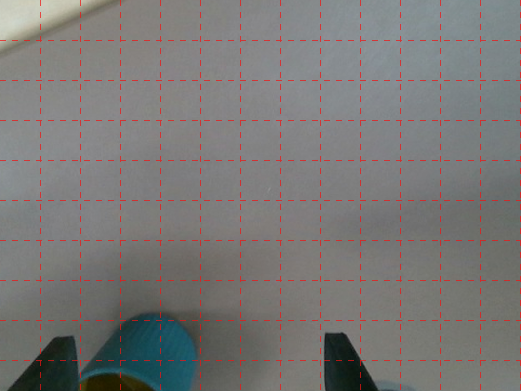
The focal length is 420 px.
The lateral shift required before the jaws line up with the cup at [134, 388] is seven centimetres left.
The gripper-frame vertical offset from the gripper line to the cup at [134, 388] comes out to thirteen centimetres down.
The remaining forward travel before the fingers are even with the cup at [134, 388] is eighteen centimetres.
